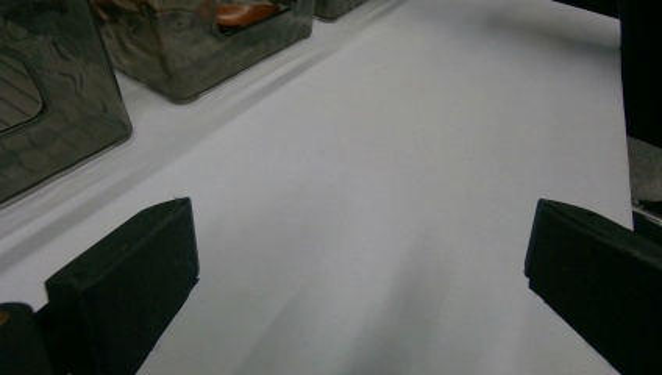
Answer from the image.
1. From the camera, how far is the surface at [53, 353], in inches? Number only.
2
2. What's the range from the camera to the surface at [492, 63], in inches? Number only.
12
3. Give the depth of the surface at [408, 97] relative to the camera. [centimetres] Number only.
25
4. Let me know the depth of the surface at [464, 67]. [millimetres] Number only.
296
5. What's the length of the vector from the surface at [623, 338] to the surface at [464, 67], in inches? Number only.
11
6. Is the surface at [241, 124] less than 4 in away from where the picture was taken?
No
